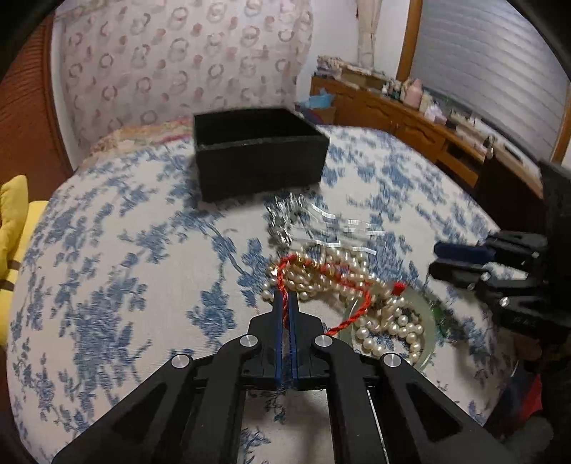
Of the point at (x=441, y=85) and the point at (x=221, y=286), the more distant from the viewpoint is the point at (x=441, y=85).
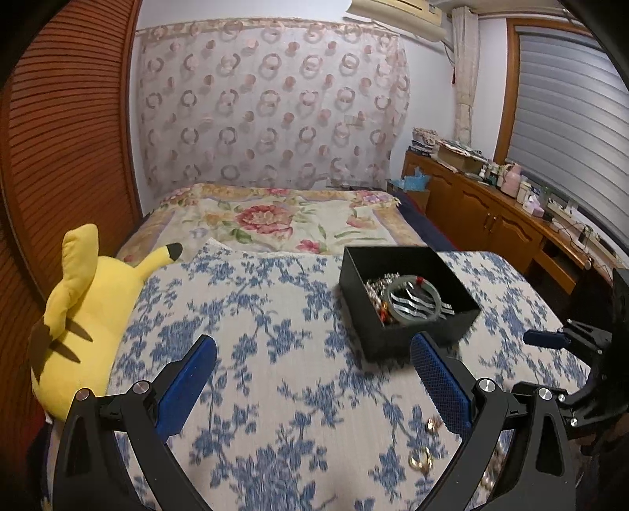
Of the point at (x=459, y=333) and the point at (x=426, y=196), the more distant from the viewpoint is the point at (x=426, y=196).
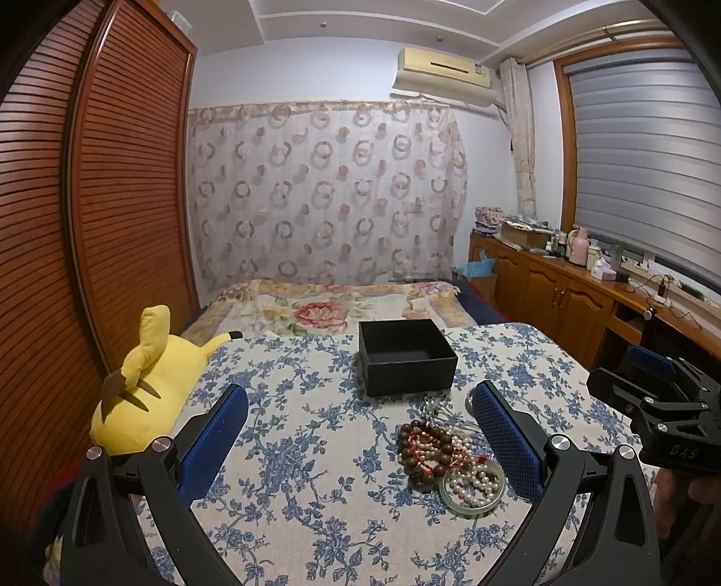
Of the point at (x=185, y=415) and the point at (x=280, y=207), the more distant from the viewpoint is the point at (x=280, y=207).
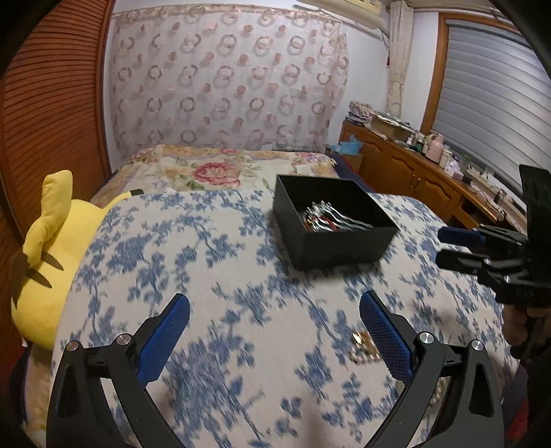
Of the point at (x=417, y=203) and the point at (x=106, y=146), the more distant from the viewpoint is the point at (x=106, y=146).
